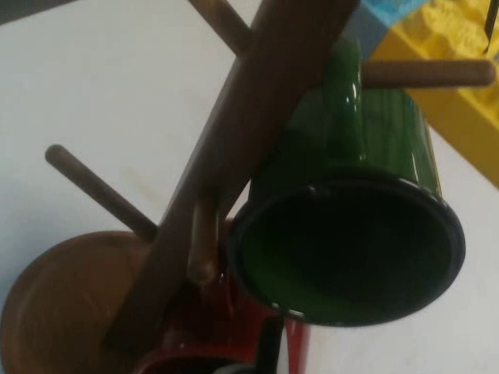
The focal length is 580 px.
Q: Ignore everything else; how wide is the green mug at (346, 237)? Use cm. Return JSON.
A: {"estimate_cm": 8.3}
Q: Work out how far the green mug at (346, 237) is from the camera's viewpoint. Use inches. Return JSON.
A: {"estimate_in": 10.9}
